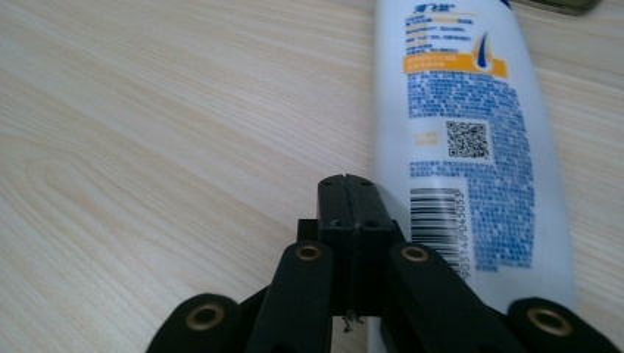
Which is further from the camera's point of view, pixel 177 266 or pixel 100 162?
pixel 100 162

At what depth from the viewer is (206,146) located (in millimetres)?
153

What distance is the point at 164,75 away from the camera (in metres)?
0.175

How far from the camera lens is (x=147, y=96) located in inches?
6.74

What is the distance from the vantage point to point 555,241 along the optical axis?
101 mm

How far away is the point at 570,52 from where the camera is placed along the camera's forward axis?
0.466 ft

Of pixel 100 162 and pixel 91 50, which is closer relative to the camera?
pixel 100 162

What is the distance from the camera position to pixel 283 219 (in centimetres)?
13.4

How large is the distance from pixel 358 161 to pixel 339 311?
0.074 meters

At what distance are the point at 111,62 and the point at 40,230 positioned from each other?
0.099 m

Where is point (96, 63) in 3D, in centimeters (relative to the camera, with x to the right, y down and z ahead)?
(-12.7, -6.6, 18.7)

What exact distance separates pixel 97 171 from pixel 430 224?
0.511 feet

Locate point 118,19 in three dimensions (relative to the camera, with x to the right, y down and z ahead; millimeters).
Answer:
(-121, -98, 200)

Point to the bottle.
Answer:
(473, 133)

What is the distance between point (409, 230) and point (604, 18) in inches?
5.73

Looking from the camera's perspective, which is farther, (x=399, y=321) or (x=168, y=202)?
(x=168, y=202)

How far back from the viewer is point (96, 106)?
174 millimetres

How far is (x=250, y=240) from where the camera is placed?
133 mm
